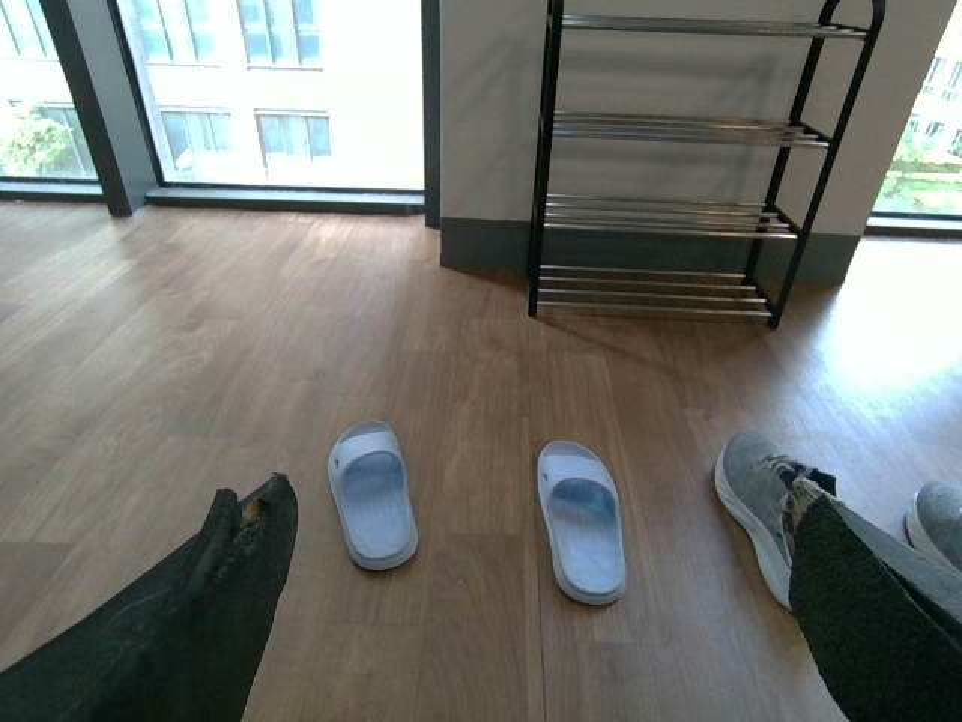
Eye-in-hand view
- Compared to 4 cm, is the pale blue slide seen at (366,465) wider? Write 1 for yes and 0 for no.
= 1
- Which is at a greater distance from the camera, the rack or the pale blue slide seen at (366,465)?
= rack
